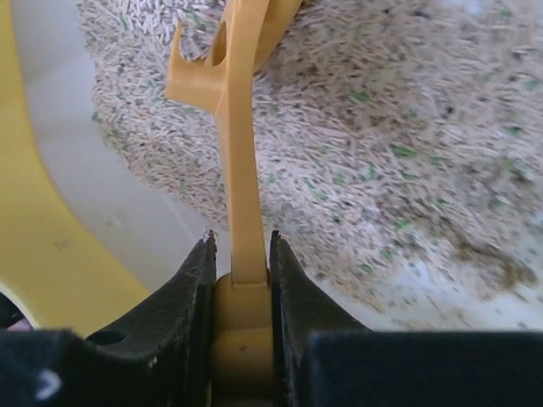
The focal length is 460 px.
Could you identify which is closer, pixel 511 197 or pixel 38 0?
pixel 511 197

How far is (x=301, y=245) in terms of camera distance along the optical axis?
264mm

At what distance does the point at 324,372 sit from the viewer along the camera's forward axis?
3.3 cm

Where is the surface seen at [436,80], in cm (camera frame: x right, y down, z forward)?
(6.6, -4.9, 18.0)

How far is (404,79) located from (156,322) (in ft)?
0.486

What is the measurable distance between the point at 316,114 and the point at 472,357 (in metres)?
0.189

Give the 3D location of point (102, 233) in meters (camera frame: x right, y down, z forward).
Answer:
(-0.113, 0.020, 0.305)

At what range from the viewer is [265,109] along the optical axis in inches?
8.95

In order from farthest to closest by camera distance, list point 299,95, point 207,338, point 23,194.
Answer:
point 23,194 → point 299,95 → point 207,338

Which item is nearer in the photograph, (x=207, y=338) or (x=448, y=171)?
(x=207, y=338)

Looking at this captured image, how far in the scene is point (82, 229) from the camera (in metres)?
0.303

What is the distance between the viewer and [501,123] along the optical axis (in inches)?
6.96

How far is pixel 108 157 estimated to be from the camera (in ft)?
0.960

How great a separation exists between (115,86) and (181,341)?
0.736ft

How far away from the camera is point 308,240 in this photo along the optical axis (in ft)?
0.853

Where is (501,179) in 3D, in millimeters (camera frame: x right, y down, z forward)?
(95, -10, 188)

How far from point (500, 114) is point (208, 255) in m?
0.127

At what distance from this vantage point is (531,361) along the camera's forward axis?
34 mm

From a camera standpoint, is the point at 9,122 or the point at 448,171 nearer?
the point at 448,171

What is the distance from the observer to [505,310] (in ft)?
0.713

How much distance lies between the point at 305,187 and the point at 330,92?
0.056 metres

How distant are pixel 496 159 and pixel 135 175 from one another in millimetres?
210

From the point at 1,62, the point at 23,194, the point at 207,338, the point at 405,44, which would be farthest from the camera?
the point at 23,194
